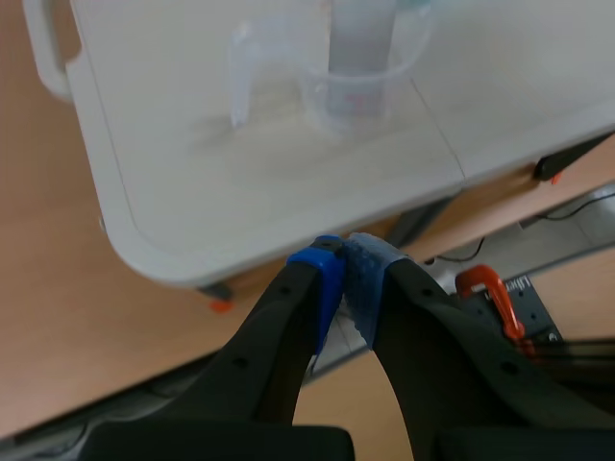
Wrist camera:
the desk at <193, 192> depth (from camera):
11.7 inches
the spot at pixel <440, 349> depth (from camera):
3.1 inches
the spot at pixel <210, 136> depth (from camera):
12.3 inches
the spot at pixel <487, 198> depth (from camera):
21.2 inches
